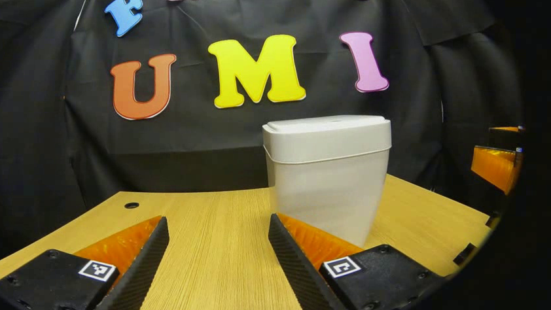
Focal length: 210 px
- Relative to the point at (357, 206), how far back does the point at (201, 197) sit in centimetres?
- 34.7 cm farther.
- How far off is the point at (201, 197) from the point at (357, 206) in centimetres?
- 52.1 cm
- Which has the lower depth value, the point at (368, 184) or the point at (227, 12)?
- Going with the point at (368, 184).
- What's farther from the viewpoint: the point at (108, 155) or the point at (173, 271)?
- The farther one is the point at (108, 155).
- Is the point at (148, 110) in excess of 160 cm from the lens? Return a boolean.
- False
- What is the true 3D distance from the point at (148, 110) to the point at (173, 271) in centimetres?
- I'd say 65.9 cm.
